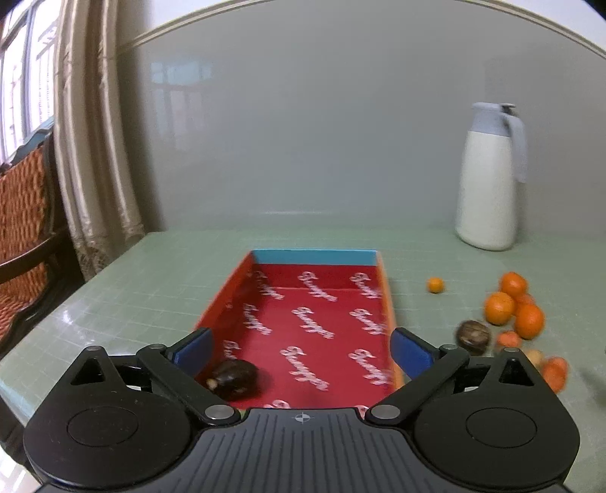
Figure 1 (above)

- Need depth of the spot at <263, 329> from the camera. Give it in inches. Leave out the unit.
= 12
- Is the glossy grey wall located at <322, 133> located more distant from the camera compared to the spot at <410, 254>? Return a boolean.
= True
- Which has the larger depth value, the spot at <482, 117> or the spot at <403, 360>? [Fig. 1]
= spot at <482, 117>
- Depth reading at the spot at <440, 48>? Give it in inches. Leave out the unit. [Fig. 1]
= 16
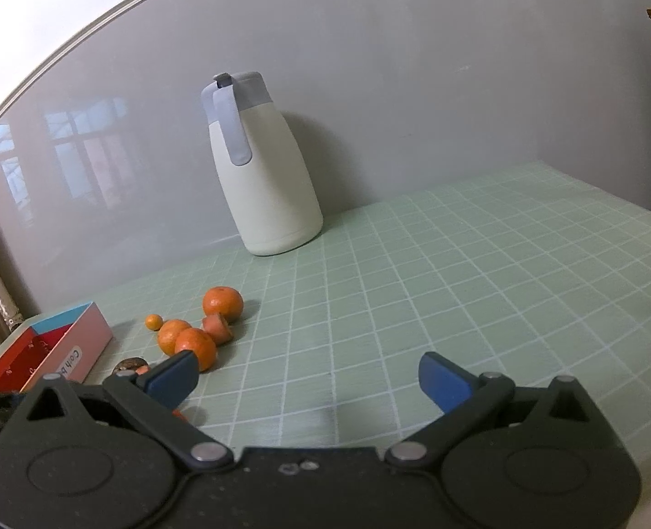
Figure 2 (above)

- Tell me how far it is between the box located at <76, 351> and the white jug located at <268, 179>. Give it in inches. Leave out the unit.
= 13
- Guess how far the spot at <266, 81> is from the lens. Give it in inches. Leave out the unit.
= 20
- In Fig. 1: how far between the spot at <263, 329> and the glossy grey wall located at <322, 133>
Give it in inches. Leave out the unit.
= 16
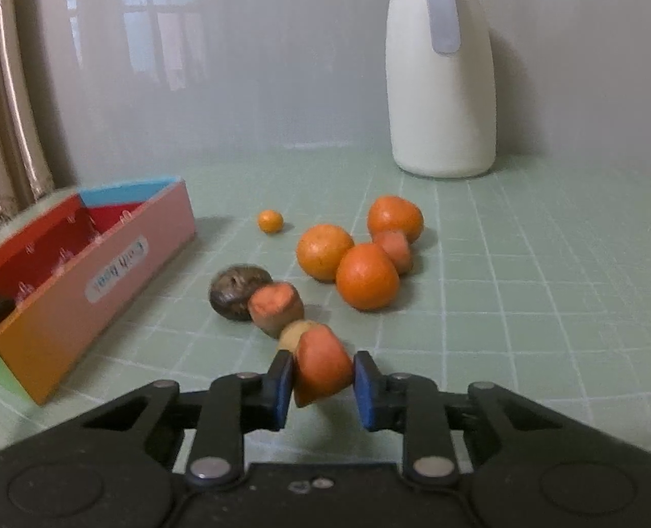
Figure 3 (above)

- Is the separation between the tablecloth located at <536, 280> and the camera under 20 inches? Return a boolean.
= True
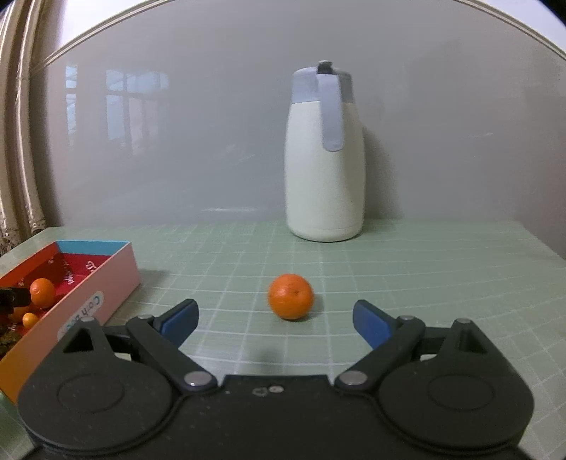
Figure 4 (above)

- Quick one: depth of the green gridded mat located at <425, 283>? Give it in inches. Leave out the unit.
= 11
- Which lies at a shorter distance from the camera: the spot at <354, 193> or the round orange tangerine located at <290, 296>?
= round orange tangerine located at <290, 296>
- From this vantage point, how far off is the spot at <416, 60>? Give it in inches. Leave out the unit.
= 15
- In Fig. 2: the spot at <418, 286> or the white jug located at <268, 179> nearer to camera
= spot at <418, 286>
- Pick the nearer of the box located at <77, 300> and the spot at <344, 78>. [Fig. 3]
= box located at <77, 300>
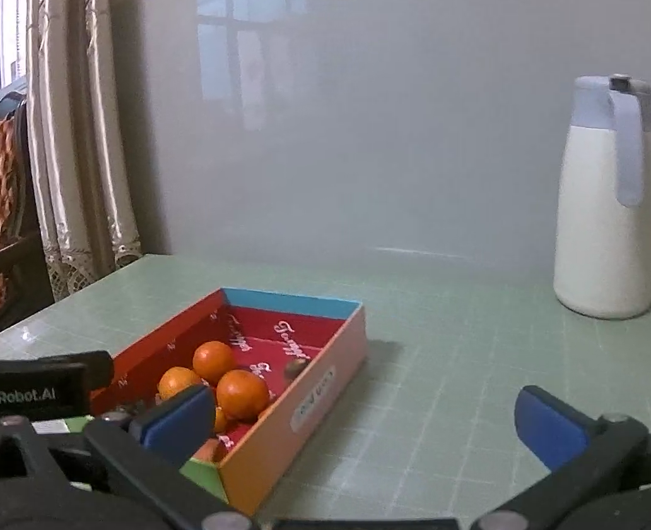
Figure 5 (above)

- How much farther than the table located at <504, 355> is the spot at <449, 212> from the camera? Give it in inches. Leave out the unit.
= 8
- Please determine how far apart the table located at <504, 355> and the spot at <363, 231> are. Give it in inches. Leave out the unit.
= 13
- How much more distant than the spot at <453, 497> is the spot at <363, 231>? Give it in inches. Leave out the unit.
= 17
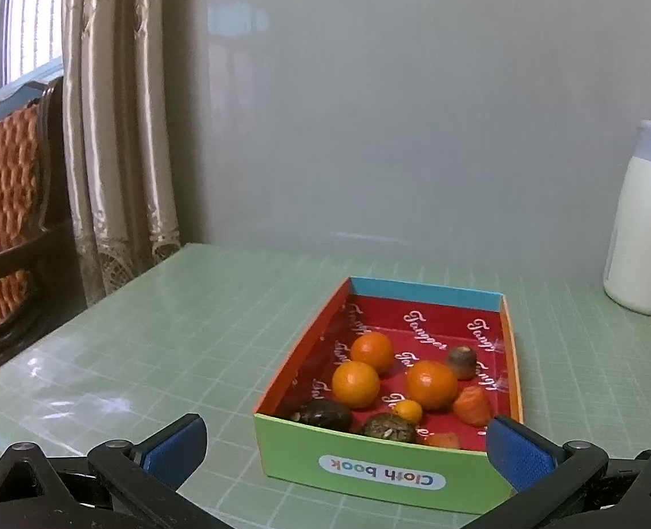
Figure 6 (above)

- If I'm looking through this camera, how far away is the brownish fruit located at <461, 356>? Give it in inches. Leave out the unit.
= 14
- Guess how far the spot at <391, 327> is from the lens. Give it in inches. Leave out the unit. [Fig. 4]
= 4
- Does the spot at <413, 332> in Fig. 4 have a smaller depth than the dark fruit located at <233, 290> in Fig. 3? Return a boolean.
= True
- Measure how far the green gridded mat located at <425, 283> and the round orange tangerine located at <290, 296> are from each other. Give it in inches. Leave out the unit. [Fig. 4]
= 7
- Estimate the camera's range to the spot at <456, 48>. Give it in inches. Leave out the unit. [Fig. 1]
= 15
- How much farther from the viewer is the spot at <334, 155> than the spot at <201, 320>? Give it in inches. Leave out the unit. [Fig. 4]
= 4
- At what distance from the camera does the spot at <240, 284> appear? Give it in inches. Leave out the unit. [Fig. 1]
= 13
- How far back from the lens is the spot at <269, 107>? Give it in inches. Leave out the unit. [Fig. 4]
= 18
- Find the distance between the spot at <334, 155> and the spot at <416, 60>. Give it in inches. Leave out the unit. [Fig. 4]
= 12
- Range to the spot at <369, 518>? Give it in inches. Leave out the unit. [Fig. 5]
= 10
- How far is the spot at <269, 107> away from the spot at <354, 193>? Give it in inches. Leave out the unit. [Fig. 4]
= 9
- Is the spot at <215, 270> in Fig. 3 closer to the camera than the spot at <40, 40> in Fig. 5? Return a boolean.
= True
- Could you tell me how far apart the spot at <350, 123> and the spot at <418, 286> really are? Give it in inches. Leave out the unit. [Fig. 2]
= 14
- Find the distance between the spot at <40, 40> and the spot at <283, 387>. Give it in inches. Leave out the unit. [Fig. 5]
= 32
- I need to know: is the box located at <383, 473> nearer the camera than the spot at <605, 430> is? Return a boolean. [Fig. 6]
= True
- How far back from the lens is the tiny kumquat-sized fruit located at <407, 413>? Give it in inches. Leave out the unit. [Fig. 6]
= 12
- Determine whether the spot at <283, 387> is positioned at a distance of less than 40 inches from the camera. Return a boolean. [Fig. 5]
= True
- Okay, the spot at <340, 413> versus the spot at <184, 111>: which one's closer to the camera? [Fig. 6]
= spot at <340, 413>
